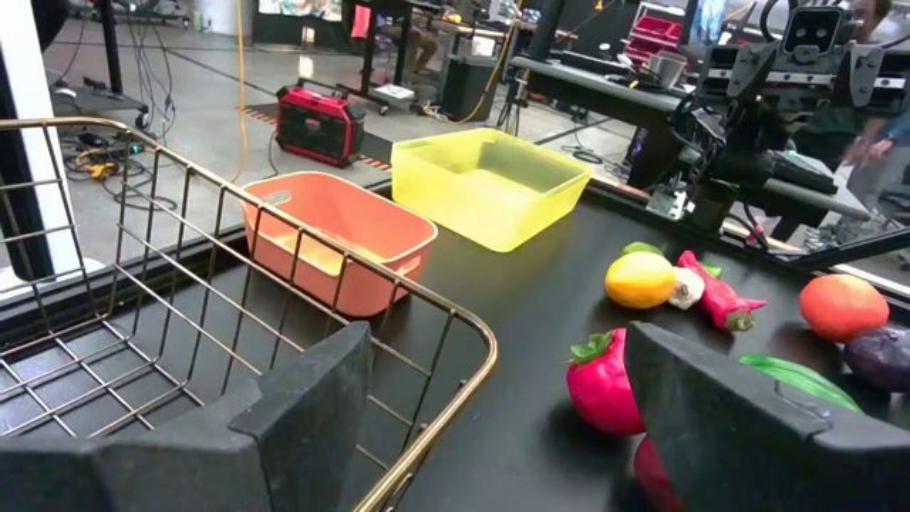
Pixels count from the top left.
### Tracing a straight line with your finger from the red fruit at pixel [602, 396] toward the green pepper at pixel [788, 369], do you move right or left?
right

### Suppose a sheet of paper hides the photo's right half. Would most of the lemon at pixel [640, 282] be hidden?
yes

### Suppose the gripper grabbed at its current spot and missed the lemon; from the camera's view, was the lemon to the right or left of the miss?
right

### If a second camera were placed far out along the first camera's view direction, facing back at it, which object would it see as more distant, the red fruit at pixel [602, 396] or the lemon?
the red fruit

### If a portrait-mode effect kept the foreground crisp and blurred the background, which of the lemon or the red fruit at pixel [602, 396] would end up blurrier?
the lemon

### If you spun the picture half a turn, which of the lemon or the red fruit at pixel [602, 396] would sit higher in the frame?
the red fruit

